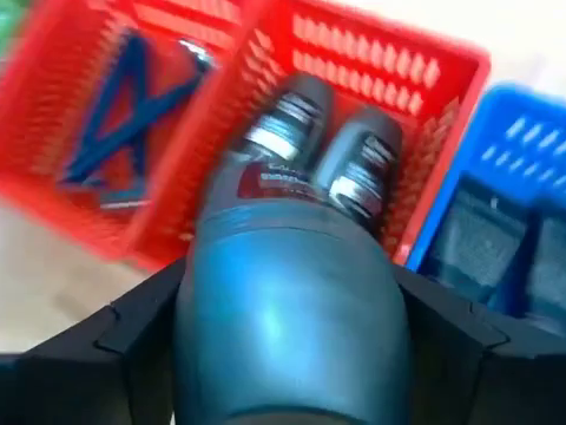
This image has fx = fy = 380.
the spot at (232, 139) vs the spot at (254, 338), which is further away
spot at (232, 139)

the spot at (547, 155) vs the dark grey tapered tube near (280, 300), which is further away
spot at (547, 155)

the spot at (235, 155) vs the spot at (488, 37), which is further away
spot at (488, 37)

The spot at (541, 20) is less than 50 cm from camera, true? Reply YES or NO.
YES.

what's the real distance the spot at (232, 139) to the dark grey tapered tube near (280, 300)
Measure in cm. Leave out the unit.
14.9

